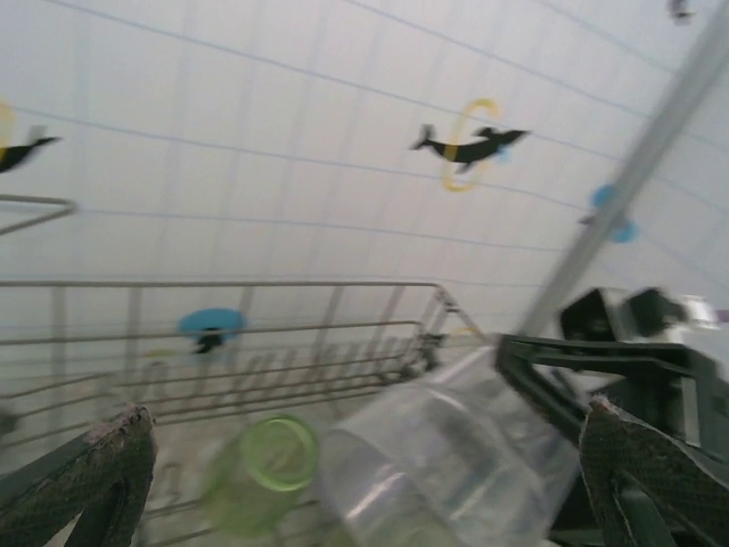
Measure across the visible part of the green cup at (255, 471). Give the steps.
Physical size ≈ 7.2 cm
Endpoints: (226, 446), (293, 504)
Apparent size = sqrt((293 - 226)^2 + (504 - 446)^2) = 89 px
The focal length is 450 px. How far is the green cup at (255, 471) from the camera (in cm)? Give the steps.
Distance from the camera = focal length * physical size / apparent size = 450 * 7.2 / 89 = 36.4 cm
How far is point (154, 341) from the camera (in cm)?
57.3
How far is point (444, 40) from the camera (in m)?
0.494
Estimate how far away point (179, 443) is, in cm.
47.3
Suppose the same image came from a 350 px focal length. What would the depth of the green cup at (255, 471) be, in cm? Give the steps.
Distance from the camera = focal length * physical size / apparent size = 350 * 7.2 / 89 = 28.3 cm
